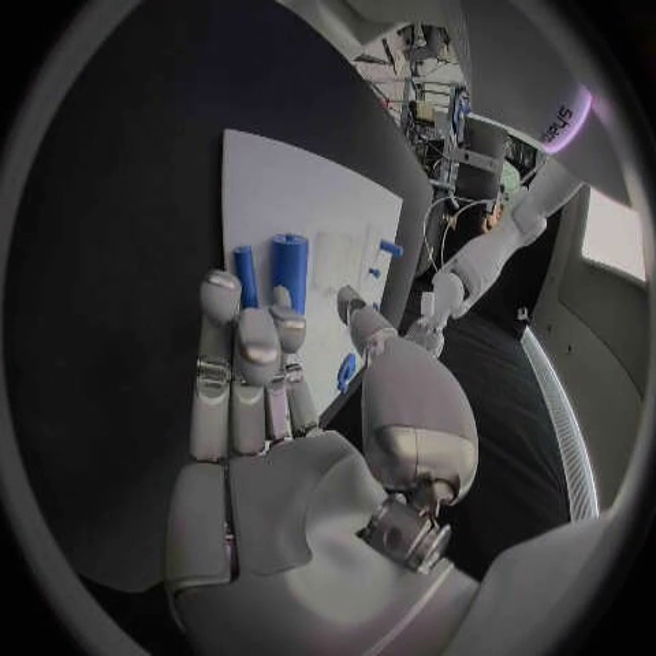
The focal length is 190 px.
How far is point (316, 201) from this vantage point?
0.580 feet

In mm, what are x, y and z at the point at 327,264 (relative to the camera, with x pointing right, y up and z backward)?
(6, 64, -228)

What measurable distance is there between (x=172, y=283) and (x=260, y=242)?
7.6 centimetres

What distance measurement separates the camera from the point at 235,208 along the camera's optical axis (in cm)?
11.7

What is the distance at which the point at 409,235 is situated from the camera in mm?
487

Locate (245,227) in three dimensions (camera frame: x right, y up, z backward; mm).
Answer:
(-61, 63, -130)

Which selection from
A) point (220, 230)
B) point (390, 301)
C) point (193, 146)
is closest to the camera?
point (193, 146)

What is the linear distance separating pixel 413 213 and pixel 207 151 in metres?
0.528

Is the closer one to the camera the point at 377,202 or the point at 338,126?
the point at 338,126

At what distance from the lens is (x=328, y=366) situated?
343 millimetres

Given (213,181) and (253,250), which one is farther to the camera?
(253,250)

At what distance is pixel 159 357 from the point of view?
0.361 ft

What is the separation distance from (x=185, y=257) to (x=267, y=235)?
70 mm

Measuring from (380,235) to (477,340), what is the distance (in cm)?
225.4

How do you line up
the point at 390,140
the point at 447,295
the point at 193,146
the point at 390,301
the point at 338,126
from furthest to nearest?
the point at 390,301, the point at 447,295, the point at 390,140, the point at 338,126, the point at 193,146

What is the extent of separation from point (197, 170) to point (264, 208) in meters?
0.059

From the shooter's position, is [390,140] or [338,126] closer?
[338,126]

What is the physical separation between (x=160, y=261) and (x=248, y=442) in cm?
11.0

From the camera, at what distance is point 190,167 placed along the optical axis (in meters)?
0.084

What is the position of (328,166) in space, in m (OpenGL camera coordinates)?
(0.006, 0.139, -0.169)

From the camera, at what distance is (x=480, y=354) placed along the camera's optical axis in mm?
1534

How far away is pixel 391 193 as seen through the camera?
303mm

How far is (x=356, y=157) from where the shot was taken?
198 mm
